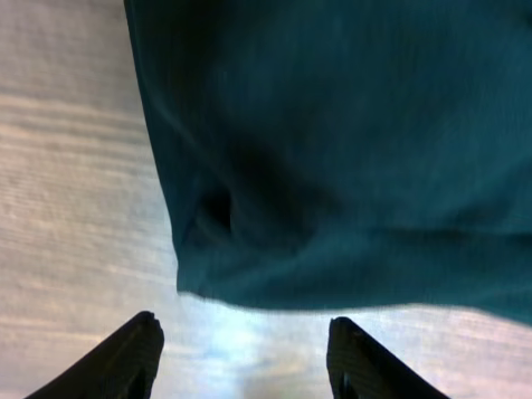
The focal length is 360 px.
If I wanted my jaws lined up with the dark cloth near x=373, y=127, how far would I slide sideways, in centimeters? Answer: 4.9 centimetres to the right to line up with the dark cloth near x=373, y=127.
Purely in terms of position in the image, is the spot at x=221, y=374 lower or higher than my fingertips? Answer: The spot at x=221, y=374 is lower in the image.
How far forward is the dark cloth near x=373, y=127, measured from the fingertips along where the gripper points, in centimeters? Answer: 6.2 centimetres along the approach axis.
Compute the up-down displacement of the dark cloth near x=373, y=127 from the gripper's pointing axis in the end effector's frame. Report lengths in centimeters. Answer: A correction of 3.8 centimetres up.
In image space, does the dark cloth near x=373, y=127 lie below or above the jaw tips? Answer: In the image, the dark cloth near x=373, y=127 is above the jaw tips.
